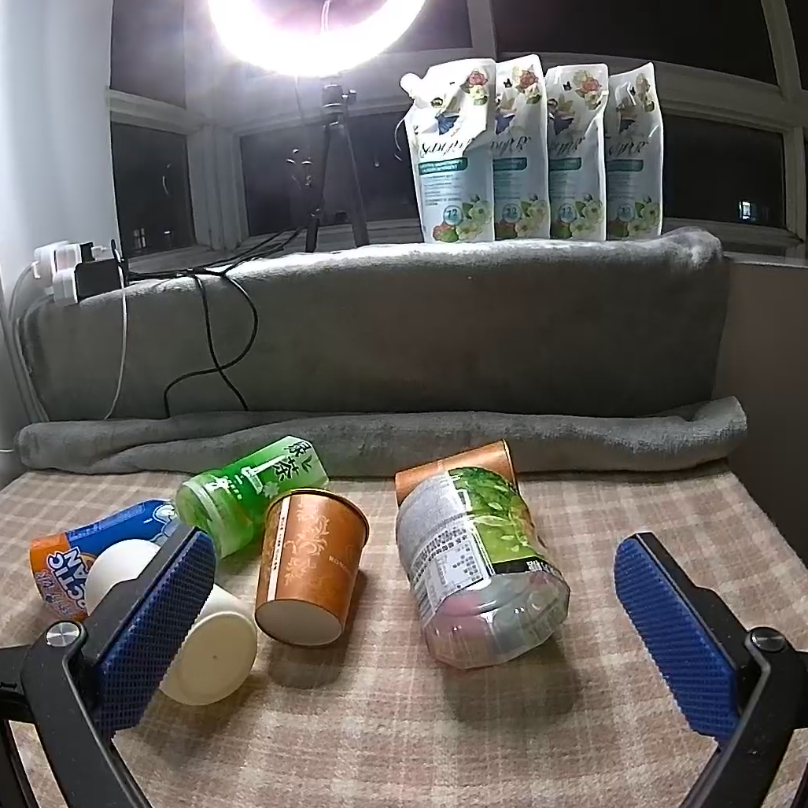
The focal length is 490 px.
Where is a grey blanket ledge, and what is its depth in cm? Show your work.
Position in the image: (409, 324)
Endpoints: (371, 246), (383, 477)
Apparent size = sqrt((383 - 371)^2 + (477 - 246)^2) = 231 px
Physical size ≈ 21.1 cm
Distance from the camera = focal length * physical size / apparent size = 490 * 21.1 / 231 = 44.8 cm
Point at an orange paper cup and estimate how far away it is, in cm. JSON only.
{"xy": [311, 568], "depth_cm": 25.7}
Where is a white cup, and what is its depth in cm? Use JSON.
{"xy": [208, 654], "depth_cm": 20.6}
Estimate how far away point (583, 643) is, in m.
0.244
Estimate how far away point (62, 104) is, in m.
0.532
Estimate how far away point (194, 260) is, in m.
1.021
